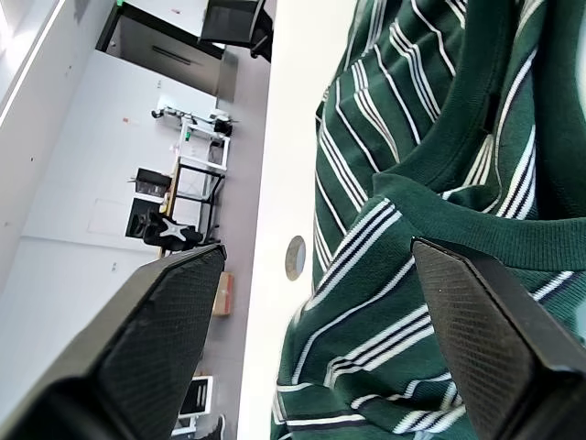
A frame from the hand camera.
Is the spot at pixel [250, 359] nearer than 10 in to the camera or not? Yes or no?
No
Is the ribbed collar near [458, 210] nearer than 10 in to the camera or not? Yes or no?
Yes
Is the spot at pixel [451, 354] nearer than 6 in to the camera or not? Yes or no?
Yes
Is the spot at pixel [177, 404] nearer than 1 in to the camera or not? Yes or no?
No
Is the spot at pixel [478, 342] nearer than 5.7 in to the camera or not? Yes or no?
Yes
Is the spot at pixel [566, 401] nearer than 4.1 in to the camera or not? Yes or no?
Yes
